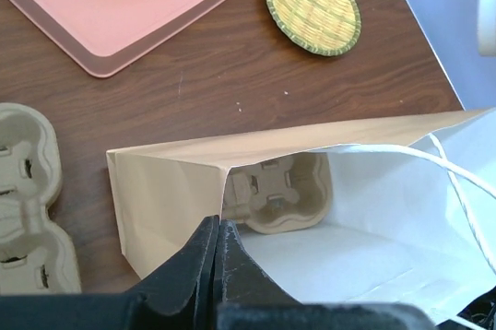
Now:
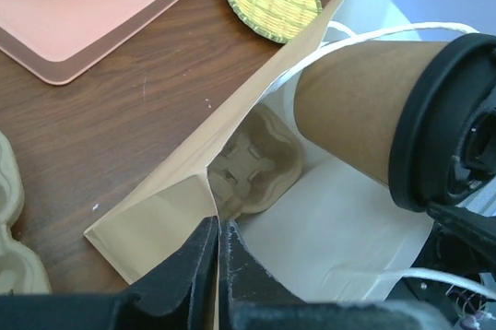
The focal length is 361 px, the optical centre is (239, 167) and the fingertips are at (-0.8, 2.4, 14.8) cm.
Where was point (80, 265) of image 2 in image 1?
[105, 249]
